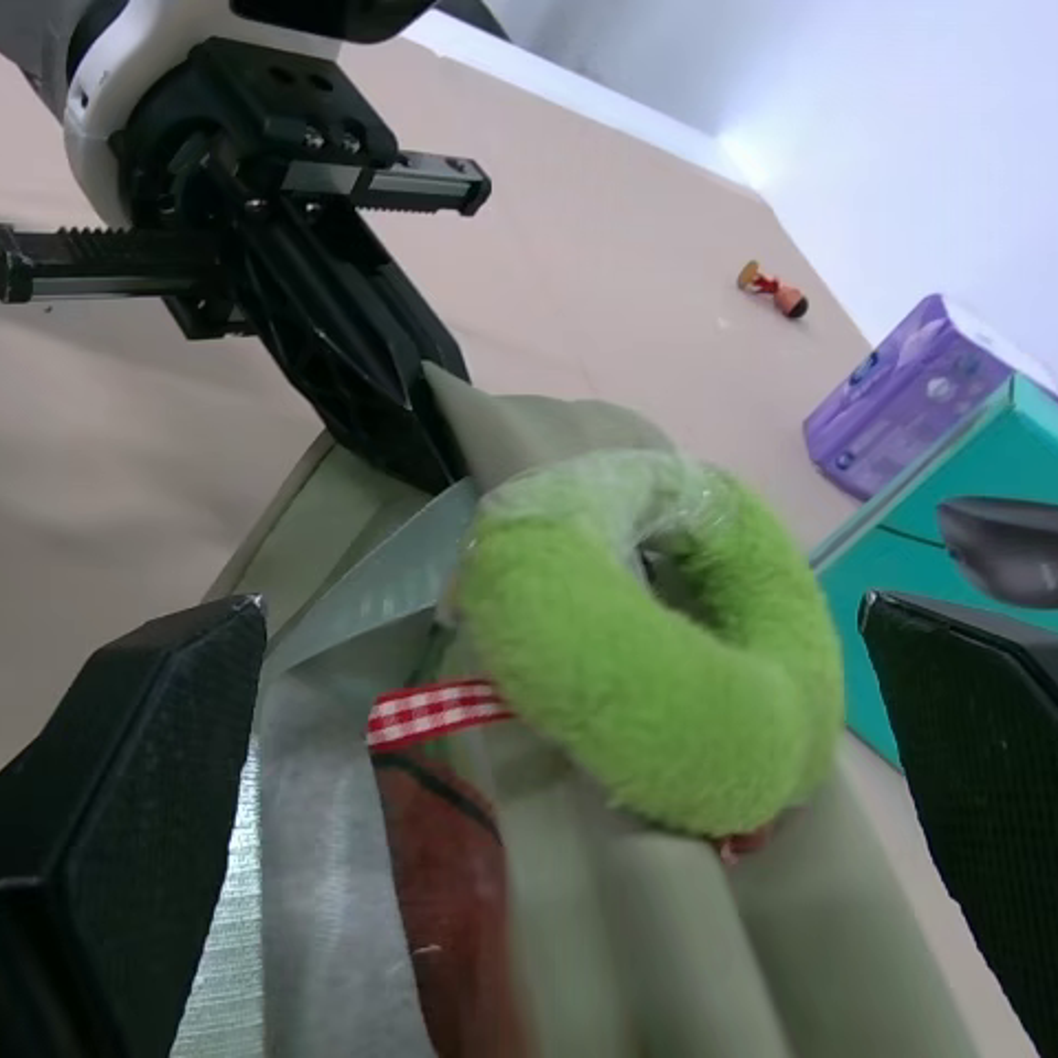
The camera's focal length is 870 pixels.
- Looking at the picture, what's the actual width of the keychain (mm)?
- Around 59 millimeters.
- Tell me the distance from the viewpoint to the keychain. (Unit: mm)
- Around 114 millimeters.
